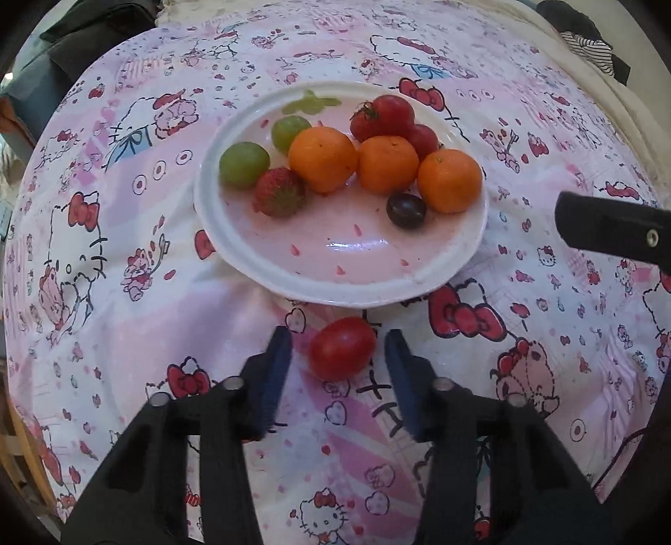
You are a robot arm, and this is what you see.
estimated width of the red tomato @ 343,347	4 cm.
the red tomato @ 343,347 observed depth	12 cm.
